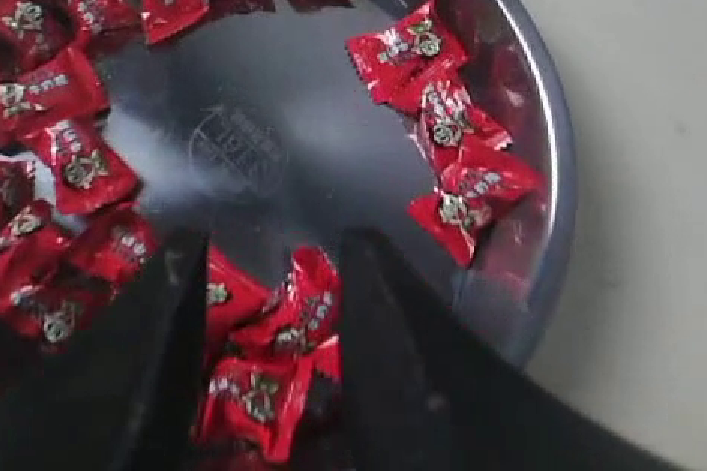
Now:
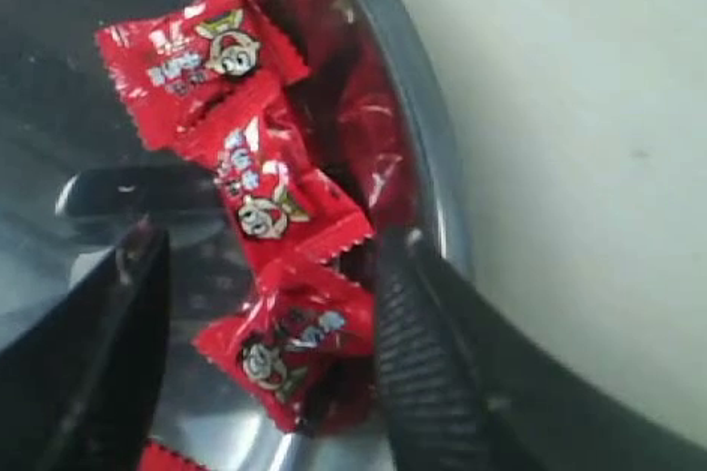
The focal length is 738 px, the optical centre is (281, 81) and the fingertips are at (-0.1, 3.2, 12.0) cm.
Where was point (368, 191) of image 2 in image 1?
[508, 118]
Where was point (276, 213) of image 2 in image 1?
[455, 127]
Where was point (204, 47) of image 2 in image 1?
[411, 39]
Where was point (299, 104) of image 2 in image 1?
[464, 78]
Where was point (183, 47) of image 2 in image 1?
[399, 39]
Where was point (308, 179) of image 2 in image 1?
[472, 111]
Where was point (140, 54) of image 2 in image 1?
[373, 46]
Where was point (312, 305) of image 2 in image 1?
[481, 171]
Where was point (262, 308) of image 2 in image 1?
[448, 182]
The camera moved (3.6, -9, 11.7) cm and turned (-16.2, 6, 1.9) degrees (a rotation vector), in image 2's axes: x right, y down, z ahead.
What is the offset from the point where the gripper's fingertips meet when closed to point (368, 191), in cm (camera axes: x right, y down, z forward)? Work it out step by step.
Same point in image 1: (508, 118)
Lens distortion: small
With the camera's turn undone = (508, 118) rotated by (16.2, -6, -1.9) degrees = (428, -99)
Parallax in y = -99 - 191 = -290 px
Pixels from centre = -99 - 81 = -180 px
Depth = (focal length * move down - pixels from centre * move ahead) / parallax = (738 * (-9) - (-180) * 11.7) / (-290) = (-6642 - (-2106)) / (-290) = -4536 / (-290) = 15.6 cm
Right of the camera = (x - centre x) * depth / focal length = (368 - 281) * 15.6 / 738 = 1.8 cm
Down from the camera = (y - centre y) * depth / focal length = (191 - 81) * 15.6 / 738 = 2.3 cm
Offset = (right, down, depth) - fingertips = (1.8, 2.3, 15.6) - (-0.1, 3.2, 12.0) = (1.9, -0.9, 3.6) cm
Between the fingers? no
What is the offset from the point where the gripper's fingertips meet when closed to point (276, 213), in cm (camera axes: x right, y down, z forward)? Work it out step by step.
Same point in image 1: (455, 127)
Lens distortion: small
With the camera's turn undone = (455, 127) rotated by (16.2, -6, -1.9) degrees = (376, -88)
Parallax in y = -88 - 213 = -301 px
Pixels from centre = -88 - 81 = -169 px
Depth = (focal length * move down - pixels from centre * move ahead) / parallax = (738 * (-9) - (-169) * 11.7) / (-301) = (-6642 - (-1977.3)) / (-301) = -4664.7 / (-301) = 15.5 cm
Right of the camera = (x - centre x) * depth / focal length = (276 - 281) * 15.5 / 738 = -0.1 cm
Down from the camera = (y - centre y) * depth / focal length = (213 - 81) * 15.5 / 738 = 2.8 cm
Offset = (right, down, depth) - fingertips = (-0.1, 2.8, 15.5) - (-0.1, 3.2, 12.0) = (0.0, -0.4, 3.5) cm
Between the fingers? no
